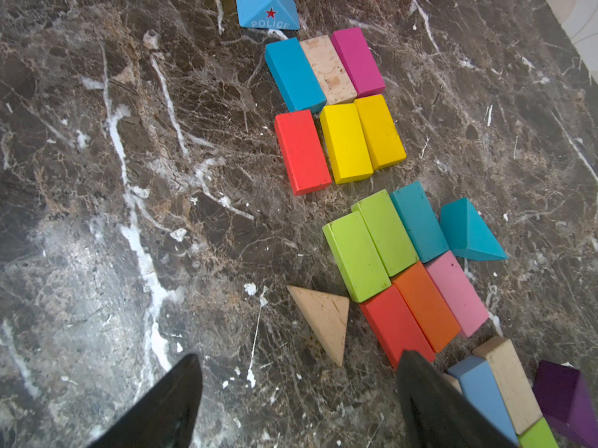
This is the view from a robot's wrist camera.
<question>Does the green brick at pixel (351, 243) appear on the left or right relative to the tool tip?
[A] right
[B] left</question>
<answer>A</answer>
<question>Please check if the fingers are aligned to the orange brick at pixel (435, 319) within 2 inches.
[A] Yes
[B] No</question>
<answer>B</answer>
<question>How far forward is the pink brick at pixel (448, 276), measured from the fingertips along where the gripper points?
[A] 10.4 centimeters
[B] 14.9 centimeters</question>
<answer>A</answer>
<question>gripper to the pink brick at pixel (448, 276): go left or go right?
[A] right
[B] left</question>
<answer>A</answer>
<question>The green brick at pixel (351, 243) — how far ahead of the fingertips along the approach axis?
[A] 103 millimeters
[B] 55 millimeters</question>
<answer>A</answer>
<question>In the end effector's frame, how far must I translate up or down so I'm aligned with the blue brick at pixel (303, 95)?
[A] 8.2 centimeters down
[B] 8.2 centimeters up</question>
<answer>B</answer>
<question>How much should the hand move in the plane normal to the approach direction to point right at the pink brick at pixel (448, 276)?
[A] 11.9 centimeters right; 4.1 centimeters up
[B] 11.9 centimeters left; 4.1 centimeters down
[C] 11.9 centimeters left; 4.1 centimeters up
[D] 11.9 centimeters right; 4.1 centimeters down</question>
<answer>D</answer>
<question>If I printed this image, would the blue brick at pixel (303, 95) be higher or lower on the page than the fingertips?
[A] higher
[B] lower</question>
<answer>A</answer>
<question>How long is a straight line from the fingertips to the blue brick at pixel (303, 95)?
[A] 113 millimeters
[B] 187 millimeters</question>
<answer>B</answer>
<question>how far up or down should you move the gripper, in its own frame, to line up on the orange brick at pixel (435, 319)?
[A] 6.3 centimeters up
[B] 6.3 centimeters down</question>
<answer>B</answer>
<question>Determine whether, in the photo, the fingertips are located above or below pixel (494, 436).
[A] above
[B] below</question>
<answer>A</answer>
